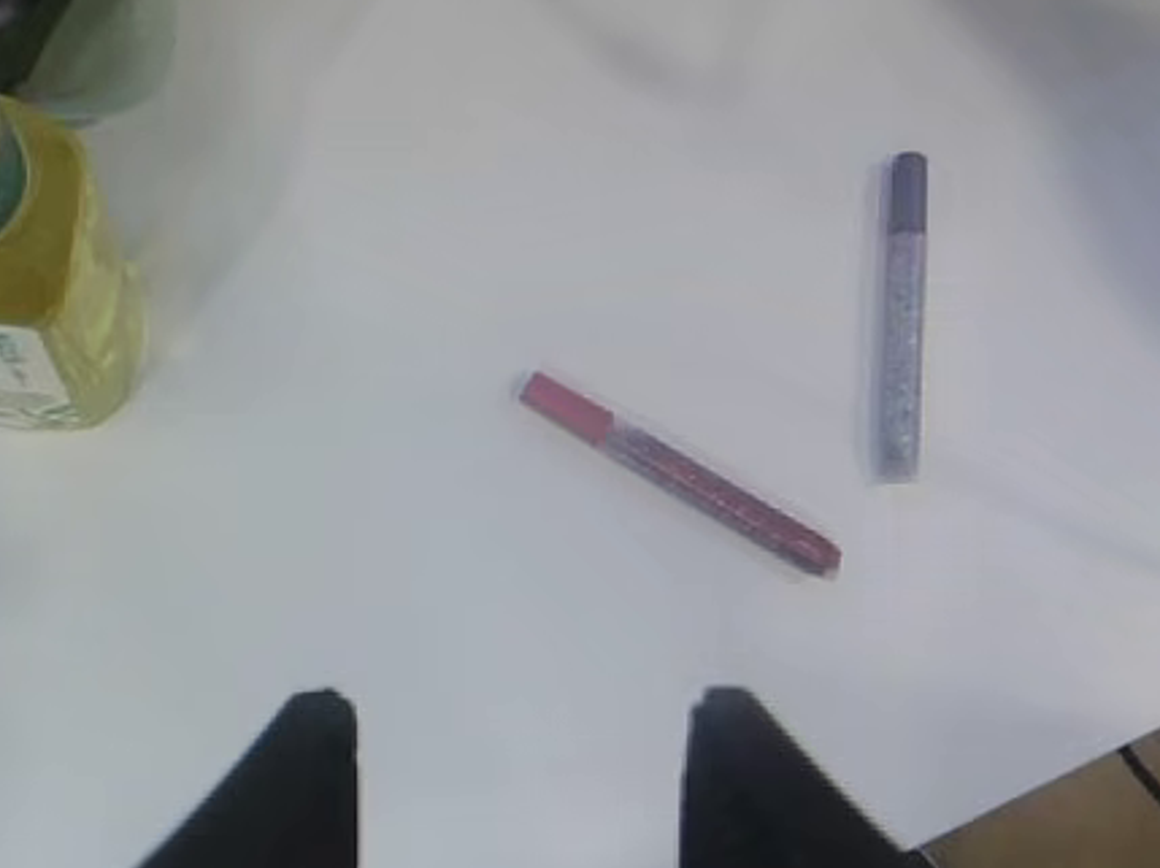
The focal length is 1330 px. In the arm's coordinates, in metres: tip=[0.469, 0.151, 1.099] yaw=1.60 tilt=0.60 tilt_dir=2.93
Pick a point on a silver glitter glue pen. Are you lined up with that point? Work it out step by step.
Silver glitter glue pen: pixel (909, 185)
Going straight down, the gripper lands at: (350, 730)
Offset right in the picture ≈ 0.209 m
Offset up in the picture ≈ 0.207 m
Picture right, in the arm's axes = (cos(yaw), sin(yaw)) = (cos(1.60), sin(1.60)) = (-0.029, 1.000)
Picture up, in the arm's axes = (-sin(yaw), cos(yaw)) = (-1.000, -0.029)
Move = offset right × picture right + offset up × picture up = 0.209 × (-0.029, 1.000) + 0.207 × (-1.000, -0.029) = (-0.213, 0.203) m
New position = tip + move = (0.469, 0.151) + (-0.213, 0.203) = (0.256, 0.354) m
Length of the move = √((-0.213)² + 0.203²) = 0.294 m
Lined up (within 0.02 m)? 0.294 ≥ 0.02, so no
